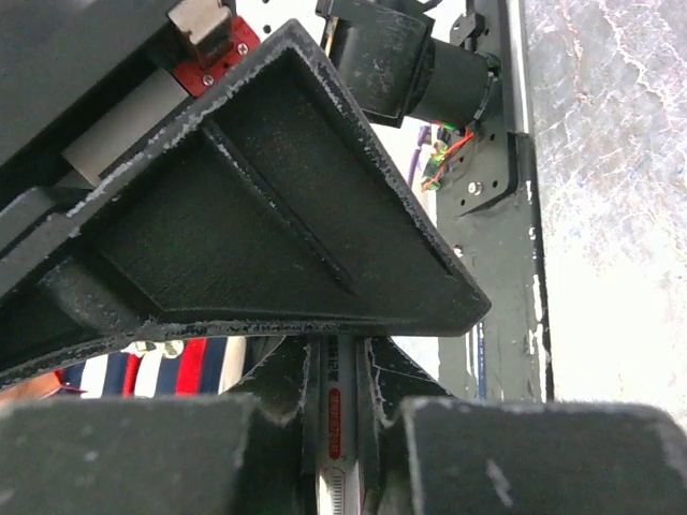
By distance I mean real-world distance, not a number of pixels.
- the spot at pixel (493, 265) distance from the spot at pixel (645, 491): 32.9 cm
- the spot at pixel (234, 46) distance from the spot at pixel (129, 97): 2.3 cm
- the spot at pixel (74, 172) distance from the spot at pixel (279, 232): 4.3 cm
- camera-to-spot at pixel (379, 391) distance: 7.8 cm
